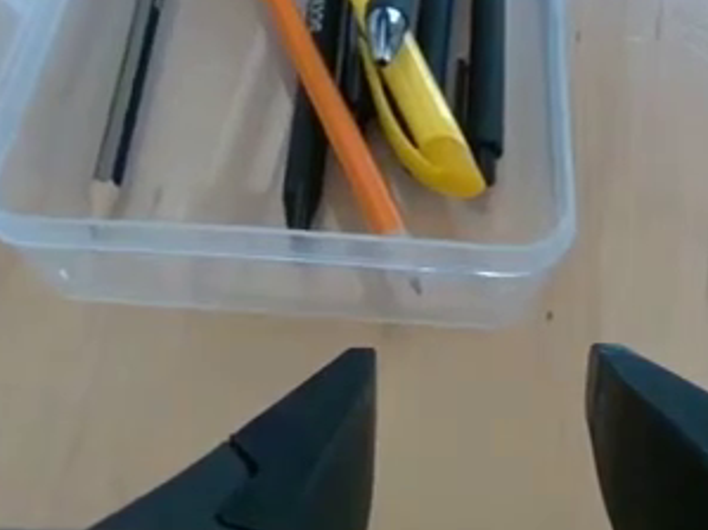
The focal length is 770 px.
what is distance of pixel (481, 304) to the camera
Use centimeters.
17.7 cm
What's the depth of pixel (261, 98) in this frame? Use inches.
8.2 in
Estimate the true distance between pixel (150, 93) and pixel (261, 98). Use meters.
0.030 m
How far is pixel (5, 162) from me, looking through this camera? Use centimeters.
19.6 cm
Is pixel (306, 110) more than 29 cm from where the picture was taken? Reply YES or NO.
NO
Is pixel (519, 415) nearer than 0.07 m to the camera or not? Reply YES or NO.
NO
